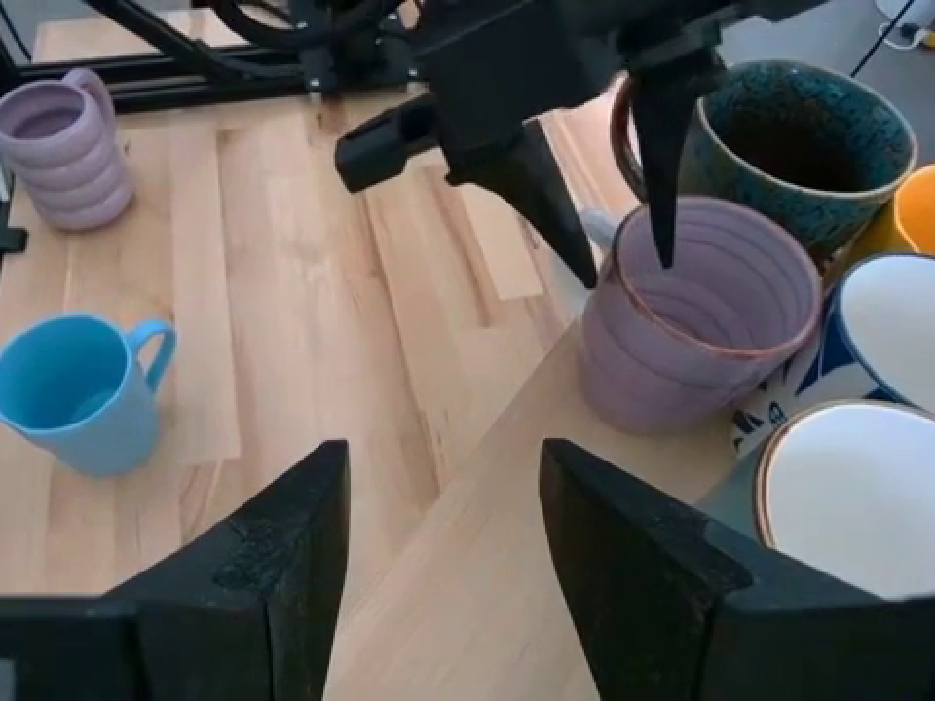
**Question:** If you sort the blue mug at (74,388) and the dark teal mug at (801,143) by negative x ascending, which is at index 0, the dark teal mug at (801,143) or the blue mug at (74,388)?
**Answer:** The dark teal mug.

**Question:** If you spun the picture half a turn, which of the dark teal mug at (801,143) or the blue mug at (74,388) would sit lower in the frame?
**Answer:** The dark teal mug.

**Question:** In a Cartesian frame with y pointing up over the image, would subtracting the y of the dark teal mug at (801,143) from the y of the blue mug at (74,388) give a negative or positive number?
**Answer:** Negative.

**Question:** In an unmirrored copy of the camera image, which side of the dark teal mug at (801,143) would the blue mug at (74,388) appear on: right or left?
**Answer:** Left.

